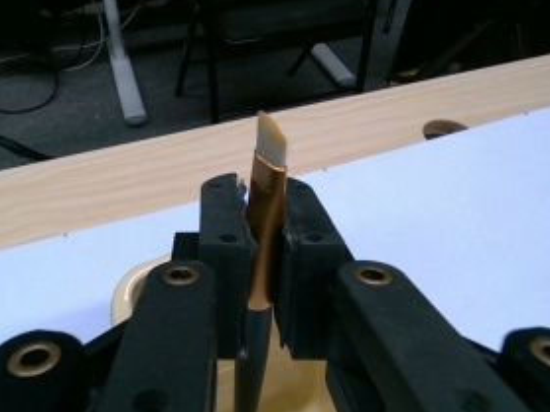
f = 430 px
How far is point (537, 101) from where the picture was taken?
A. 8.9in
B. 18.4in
B. 18.4in
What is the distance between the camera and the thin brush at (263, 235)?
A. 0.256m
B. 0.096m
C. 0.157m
B. 0.096m
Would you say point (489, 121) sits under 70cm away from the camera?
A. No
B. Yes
B. Yes
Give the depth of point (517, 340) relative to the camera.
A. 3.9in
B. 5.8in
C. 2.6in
C. 2.6in
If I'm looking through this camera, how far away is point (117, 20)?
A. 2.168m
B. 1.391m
B. 1.391m
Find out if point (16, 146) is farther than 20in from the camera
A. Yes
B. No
A. Yes
